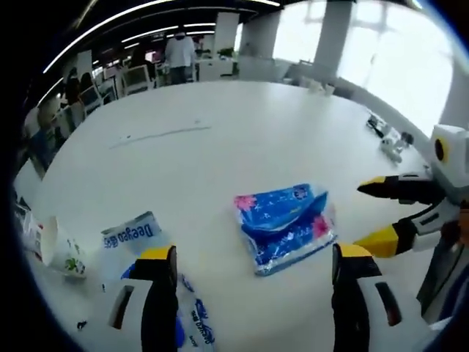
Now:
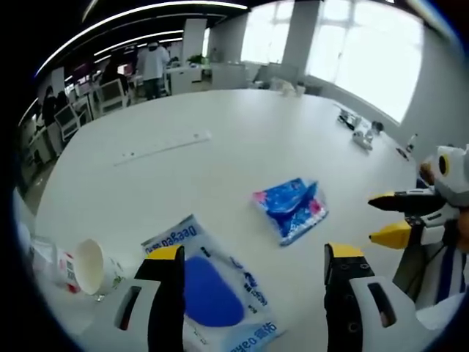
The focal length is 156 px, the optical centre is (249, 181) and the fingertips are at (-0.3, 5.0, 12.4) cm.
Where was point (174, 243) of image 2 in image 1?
[128, 239]
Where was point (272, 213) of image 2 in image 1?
[251, 231]
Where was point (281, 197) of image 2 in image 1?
[274, 207]
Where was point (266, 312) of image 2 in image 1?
[209, 350]
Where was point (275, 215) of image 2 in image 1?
[254, 234]
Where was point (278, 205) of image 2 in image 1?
[267, 219]
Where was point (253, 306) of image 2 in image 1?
[194, 338]
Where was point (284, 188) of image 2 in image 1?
[284, 194]
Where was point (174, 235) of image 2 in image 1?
[129, 230]
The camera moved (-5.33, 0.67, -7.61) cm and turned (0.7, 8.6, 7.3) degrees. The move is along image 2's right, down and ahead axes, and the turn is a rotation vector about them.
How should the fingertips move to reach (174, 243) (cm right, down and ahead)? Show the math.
In image 1: (128, 239)
Lens distortion: too large to triangulate
Depth by eye: about 19.7 cm
Right of the camera: about -11.0 cm
Down from the camera: about 9.1 cm
From the fingertips = (right, down, depth) - fingertips = (-11.0, 9.1, 19.7) - (-0.3, 5.0, 12.4) = (-10.7, 4.1, 7.3) cm
If I closed now, would that point be between the fingertips? no
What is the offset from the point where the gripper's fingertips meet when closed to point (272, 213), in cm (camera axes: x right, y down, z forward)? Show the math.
In image 1: (251, 231)
Lens distortion: small
Without the rotation = (251, 231) rotated by (-0.7, -8.6, -7.3) degrees = (234, 234)
Shift in x = 234 - 272 = -38 px
Pixels from centre = 234 - 249 = -15 px
Depth = (focal length * move right - pixels from centre * move ahead) / shift = (156 * (-5.33) - (-15) * (-7.61)) / (-38) = (-831.48 - 114.15) / (-38) = -945.63 / (-38) = 24.9 cm
Right of the camera: about 3.8 cm
Down from the camera: about 5.3 cm
From the fingertips = (right, down, depth) - fingertips = (3.8, 5.3, 24.9) - (-0.3, 5.0, 12.4) = (4.1, 0.3, 12.5) cm
If I closed now, would that point be between the fingertips? no
